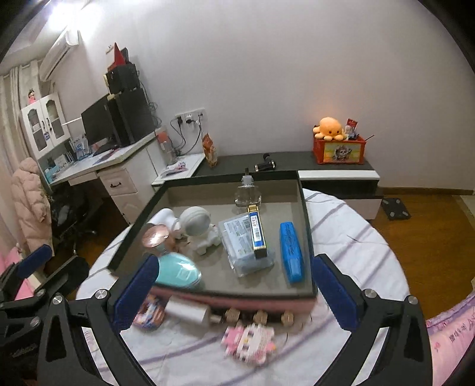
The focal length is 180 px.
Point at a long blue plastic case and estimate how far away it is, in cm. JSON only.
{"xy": [291, 252], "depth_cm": 23.2}
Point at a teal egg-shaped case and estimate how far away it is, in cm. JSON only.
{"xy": [178, 272], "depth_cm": 21.8}
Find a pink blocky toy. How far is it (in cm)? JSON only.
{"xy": [249, 341], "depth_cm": 14.7}
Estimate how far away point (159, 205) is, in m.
0.36
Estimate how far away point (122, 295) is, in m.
0.06
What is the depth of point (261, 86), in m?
1.00
